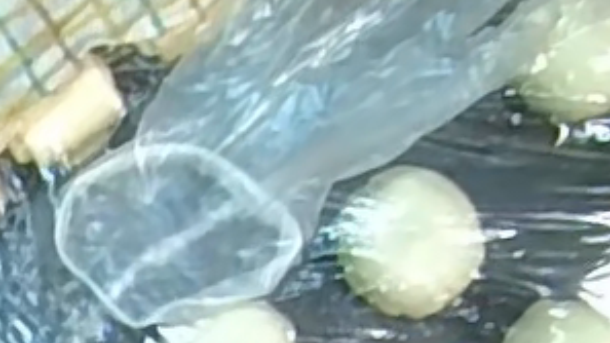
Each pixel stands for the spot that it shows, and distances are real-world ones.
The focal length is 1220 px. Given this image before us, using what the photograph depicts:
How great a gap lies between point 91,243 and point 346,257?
0.087 meters

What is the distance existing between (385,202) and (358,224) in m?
0.012

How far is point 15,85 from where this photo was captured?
417 mm

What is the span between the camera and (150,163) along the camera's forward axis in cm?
41.1

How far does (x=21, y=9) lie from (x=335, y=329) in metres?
0.158

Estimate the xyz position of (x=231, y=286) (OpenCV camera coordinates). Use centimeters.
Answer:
(-2.5, 3.8, 40.4)

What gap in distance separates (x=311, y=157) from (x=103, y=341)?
93 millimetres

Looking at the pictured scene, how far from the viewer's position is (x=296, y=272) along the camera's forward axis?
413 mm

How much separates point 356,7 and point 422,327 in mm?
114

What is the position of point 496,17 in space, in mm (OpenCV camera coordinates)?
(66, -53, 428)

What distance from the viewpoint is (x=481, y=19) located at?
425 mm

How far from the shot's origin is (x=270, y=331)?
40.5 centimetres

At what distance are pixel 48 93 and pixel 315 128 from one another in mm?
93

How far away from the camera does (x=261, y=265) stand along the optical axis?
406 mm

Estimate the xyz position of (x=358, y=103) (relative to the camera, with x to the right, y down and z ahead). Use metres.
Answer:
(0.018, -0.023, 0.414)

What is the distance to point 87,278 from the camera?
1.323 feet

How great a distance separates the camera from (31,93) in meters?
0.415

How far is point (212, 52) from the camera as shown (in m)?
0.423
